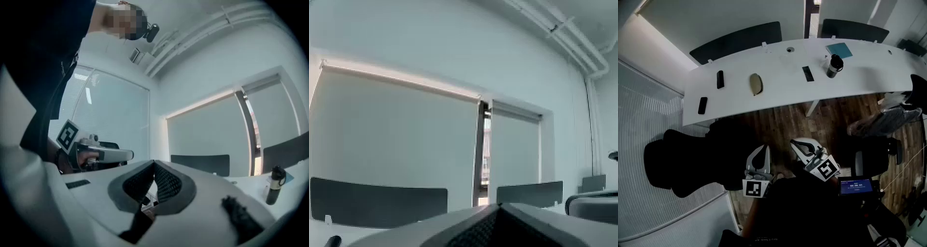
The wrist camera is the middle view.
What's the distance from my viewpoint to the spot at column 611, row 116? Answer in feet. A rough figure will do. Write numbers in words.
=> six feet
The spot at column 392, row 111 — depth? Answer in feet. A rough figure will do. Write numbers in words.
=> four feet
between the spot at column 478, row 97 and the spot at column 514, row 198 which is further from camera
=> the spot at column 478, row 97
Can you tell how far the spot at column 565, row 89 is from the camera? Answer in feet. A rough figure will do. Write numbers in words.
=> six feet
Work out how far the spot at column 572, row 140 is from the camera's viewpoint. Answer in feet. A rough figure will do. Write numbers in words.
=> five feet
